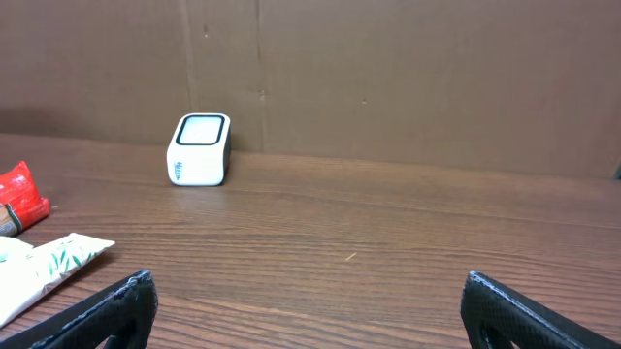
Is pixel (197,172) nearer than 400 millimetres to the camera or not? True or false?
False
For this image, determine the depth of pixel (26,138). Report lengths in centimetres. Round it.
Depth: 71 centimetres.
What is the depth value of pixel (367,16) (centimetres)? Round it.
It's about 53 centimetres away.
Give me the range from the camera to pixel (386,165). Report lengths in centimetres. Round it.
Somewhere near 62 centimetres.
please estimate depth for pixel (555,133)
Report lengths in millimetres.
That's 564 millimetres.
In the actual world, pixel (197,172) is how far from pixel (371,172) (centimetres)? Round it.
Somewhere around 31 centimetres.
